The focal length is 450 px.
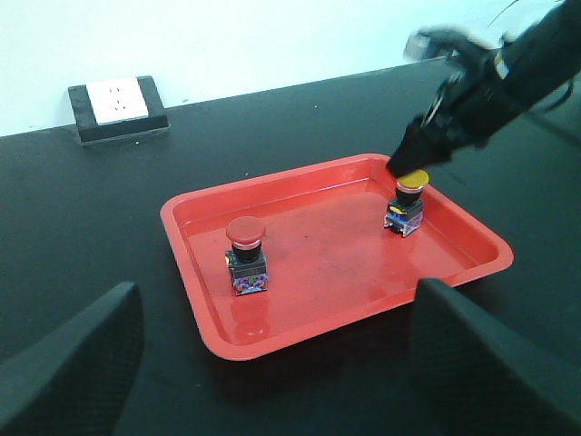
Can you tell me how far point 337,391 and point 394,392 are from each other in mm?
47

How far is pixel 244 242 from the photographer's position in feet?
1.373

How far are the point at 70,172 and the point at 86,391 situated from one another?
67.0 cm

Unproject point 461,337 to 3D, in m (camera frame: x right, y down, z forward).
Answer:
(0.035, 0.028, 0.090)

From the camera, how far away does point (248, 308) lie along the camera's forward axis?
1.456 ft

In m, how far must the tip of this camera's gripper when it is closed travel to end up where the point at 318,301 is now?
0.340

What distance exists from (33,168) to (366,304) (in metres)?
0.555

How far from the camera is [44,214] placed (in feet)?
1.921

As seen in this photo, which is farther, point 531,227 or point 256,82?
point 256,82

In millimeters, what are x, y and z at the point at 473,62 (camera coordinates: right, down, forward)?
(175, -125, 415)

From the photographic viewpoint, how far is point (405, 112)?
85.5cm

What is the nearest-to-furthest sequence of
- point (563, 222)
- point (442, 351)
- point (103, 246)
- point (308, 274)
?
point (442, 351) → point (308, 274) → point (103, 246) → point (563, 222)

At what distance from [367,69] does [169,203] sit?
683 millimetres

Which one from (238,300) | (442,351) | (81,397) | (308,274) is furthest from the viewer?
(308,274)

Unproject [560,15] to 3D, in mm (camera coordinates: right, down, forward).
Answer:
(216, -142, 351)

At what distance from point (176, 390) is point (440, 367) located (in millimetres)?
326

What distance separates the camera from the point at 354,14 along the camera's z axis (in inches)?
38.04

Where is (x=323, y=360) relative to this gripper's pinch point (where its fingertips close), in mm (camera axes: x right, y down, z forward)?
(36, 112, 276)

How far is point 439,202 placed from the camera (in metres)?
0.549

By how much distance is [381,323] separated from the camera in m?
0.430

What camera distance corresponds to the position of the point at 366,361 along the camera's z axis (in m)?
0.396

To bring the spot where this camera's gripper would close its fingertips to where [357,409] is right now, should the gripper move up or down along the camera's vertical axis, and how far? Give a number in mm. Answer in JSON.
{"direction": "down", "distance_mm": 138}

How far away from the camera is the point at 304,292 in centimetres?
46.2

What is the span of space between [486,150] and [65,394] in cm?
75.9

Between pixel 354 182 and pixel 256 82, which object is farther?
pixel 256 82

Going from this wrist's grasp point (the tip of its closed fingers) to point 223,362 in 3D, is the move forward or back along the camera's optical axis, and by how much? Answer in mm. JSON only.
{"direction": "forward", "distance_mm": 273}
